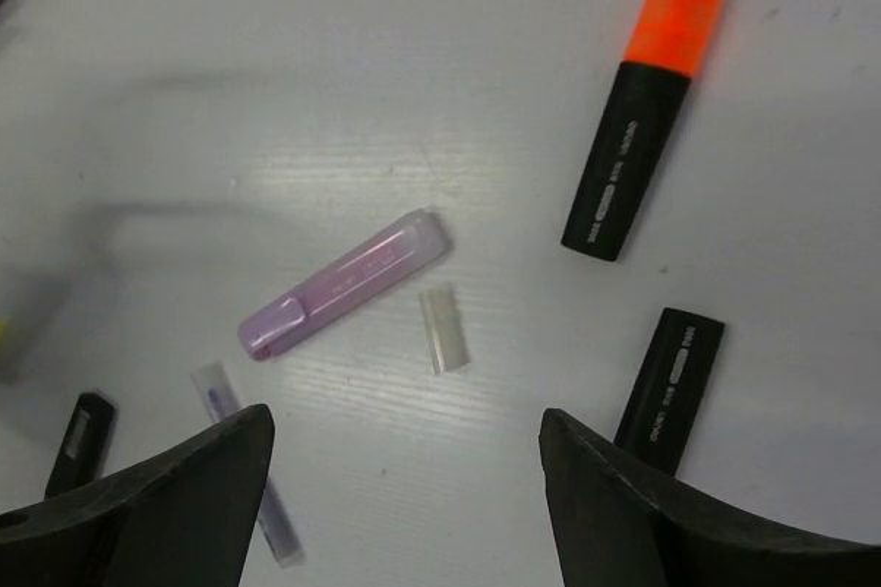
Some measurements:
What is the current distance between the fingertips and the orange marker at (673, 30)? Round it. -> Approximately 18 centimetres.
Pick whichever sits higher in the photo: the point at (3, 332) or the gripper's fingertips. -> The point at (3, 332).
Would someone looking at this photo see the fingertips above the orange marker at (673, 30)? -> No.
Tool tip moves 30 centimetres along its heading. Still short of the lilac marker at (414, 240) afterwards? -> No.
